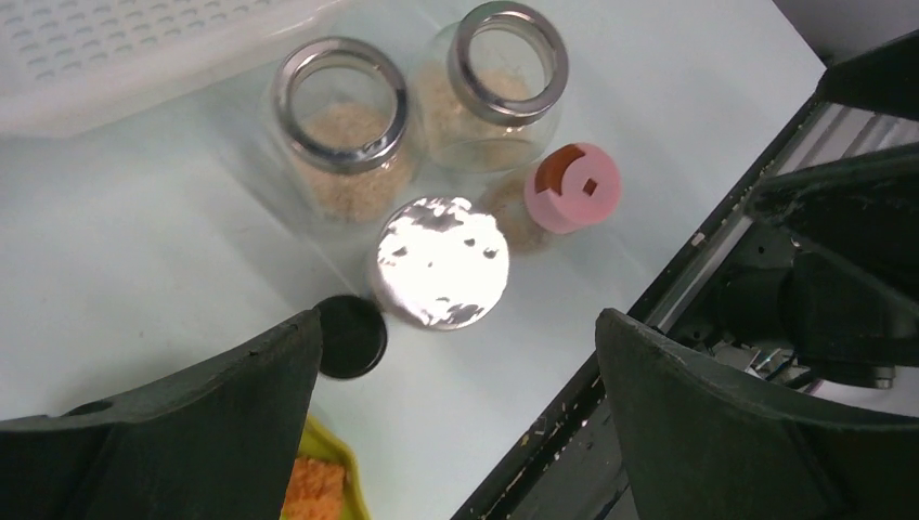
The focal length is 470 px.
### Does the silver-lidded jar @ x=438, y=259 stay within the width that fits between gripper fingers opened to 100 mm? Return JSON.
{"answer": true}

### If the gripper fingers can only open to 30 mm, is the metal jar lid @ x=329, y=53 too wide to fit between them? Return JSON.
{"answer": true}

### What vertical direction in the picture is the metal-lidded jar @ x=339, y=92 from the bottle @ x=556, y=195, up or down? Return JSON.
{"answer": "up"}

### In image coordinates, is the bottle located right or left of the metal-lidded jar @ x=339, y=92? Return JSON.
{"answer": "right"}

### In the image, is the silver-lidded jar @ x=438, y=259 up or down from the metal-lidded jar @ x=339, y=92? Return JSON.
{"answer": "down"}

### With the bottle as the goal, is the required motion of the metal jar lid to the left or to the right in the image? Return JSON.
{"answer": "right"}

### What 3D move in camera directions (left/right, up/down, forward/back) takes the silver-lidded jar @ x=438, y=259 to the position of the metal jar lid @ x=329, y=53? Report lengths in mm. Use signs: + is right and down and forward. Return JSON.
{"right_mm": -57, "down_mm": -104, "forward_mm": 42}

